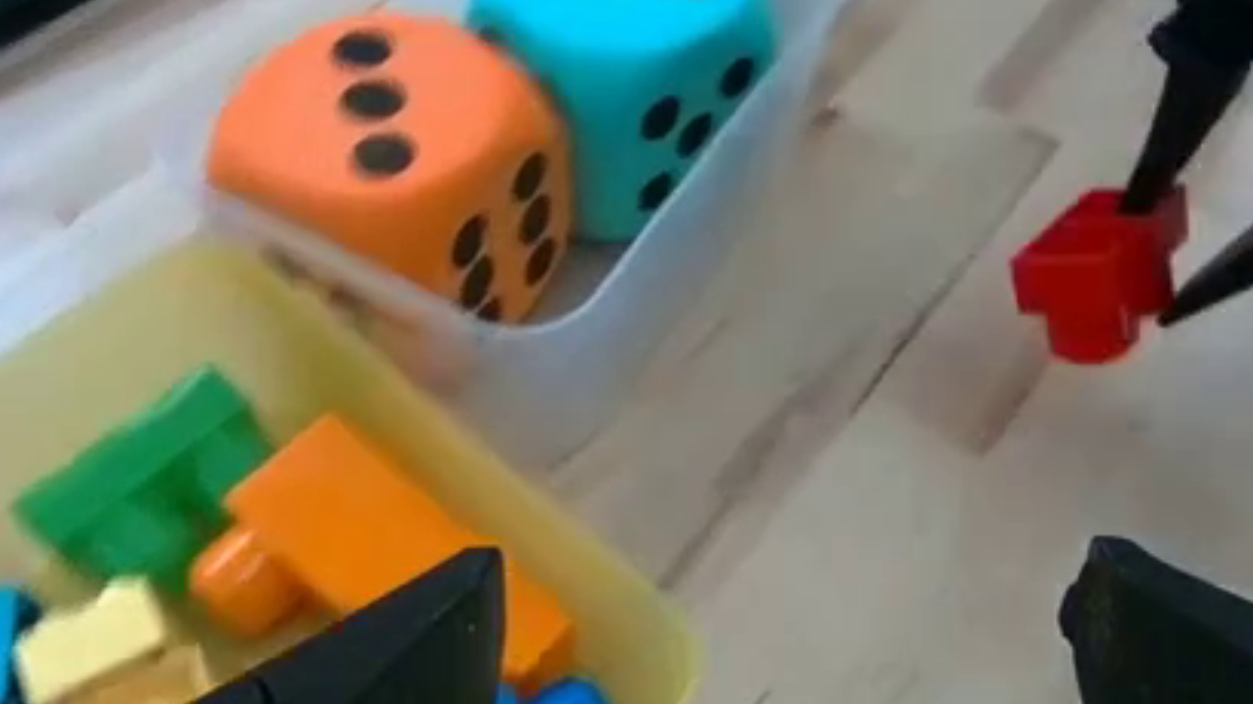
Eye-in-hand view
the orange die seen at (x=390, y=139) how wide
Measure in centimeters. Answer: 9.9 cm
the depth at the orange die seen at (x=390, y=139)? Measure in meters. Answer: 0.266 m
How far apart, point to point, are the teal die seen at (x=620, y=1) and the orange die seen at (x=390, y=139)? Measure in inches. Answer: 3.4 in
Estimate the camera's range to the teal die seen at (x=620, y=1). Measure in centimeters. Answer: 30.2 cm
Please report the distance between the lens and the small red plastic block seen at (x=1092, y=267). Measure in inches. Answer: 11.4 in
